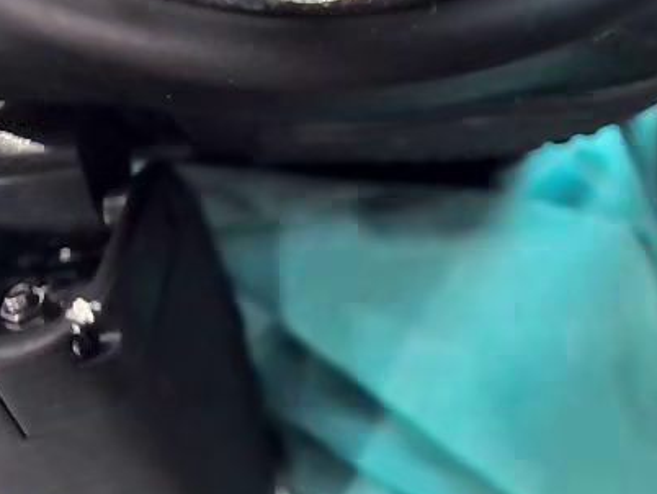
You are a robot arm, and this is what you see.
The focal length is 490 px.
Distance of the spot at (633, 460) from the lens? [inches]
3.3
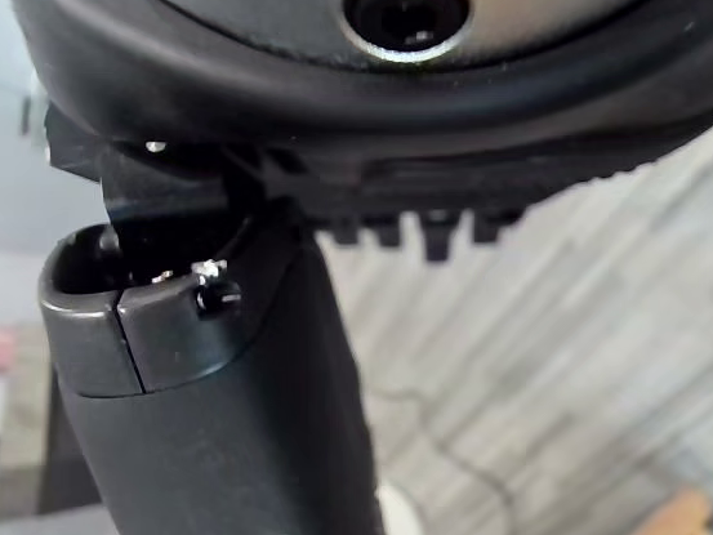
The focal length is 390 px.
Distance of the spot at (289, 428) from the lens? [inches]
2.6
